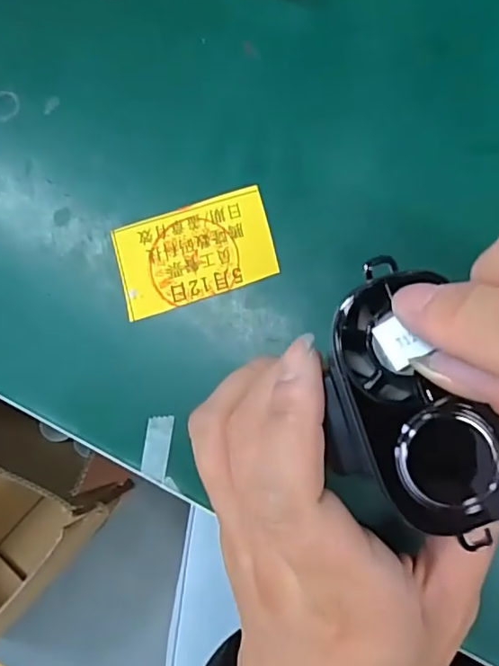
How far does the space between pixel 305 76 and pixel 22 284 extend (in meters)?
0.215

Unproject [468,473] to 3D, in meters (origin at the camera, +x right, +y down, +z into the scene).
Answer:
(0.056, 0.036, 0.144)

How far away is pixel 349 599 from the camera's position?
0.148 metres

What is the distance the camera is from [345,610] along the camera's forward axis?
0.495ft

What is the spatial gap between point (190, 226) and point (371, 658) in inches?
6.51

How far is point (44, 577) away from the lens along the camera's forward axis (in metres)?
0.778

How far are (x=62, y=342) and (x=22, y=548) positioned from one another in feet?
2.601

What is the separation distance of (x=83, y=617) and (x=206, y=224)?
3.232ft

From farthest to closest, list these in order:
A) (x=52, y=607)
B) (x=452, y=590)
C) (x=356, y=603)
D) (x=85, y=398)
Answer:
(x=52, y=607) > (x=85, y=398) > (x=452, y=590) > (x=356, y=603)

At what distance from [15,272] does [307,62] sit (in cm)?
21.5

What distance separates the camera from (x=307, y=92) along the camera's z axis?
0.865 ft

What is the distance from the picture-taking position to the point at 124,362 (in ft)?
1.407

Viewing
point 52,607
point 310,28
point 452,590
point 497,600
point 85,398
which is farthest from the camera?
point 52,607

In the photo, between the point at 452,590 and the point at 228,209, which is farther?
the point at 228,209

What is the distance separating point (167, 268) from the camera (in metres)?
0.235

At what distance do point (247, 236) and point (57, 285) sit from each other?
195mm

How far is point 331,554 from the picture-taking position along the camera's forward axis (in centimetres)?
14.4

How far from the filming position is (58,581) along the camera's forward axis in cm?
100.0

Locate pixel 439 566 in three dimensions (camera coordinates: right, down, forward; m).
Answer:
(0.059, 0.072, 0.176)

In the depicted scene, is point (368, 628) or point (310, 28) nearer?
point (368, 628)

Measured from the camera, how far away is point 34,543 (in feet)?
3.395

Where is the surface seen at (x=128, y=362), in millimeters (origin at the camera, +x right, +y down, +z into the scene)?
(-91, 22, 430)

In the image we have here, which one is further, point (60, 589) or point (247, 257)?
point (60, 589)
